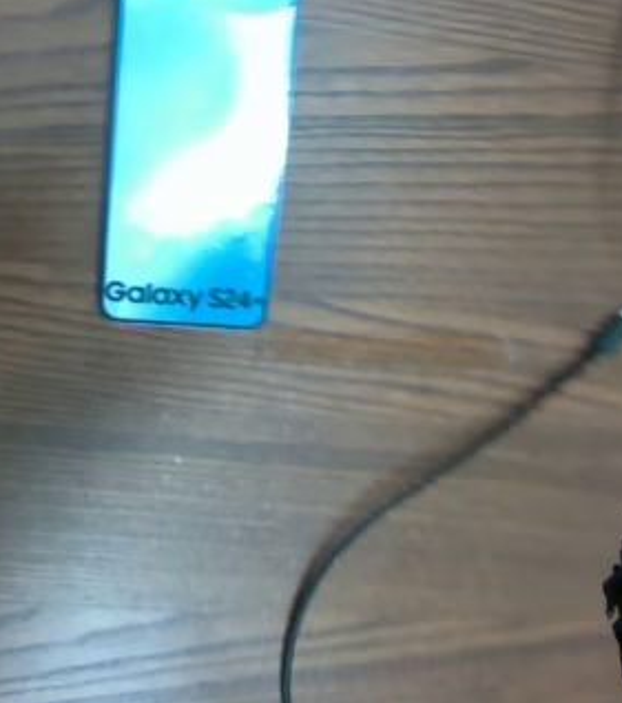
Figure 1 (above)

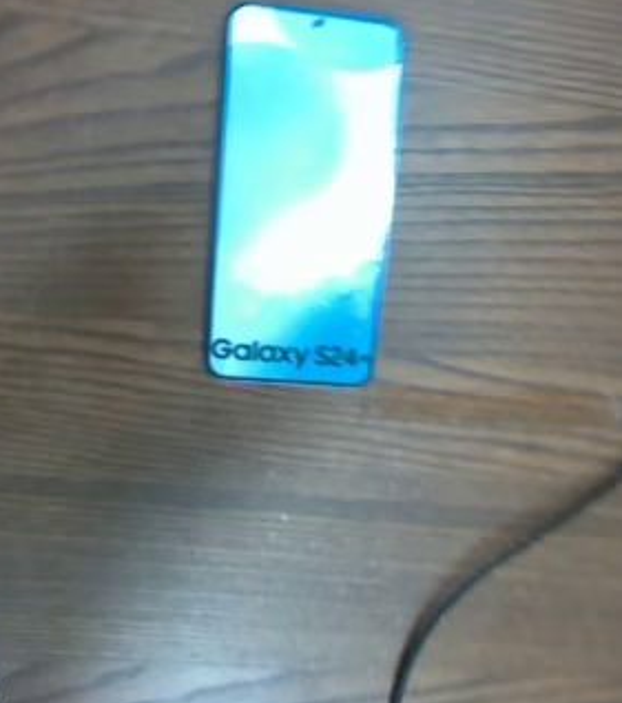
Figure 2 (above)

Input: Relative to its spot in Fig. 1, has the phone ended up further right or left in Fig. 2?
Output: right
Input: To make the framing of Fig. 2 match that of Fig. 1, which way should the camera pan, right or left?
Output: right
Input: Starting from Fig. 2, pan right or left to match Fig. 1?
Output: right
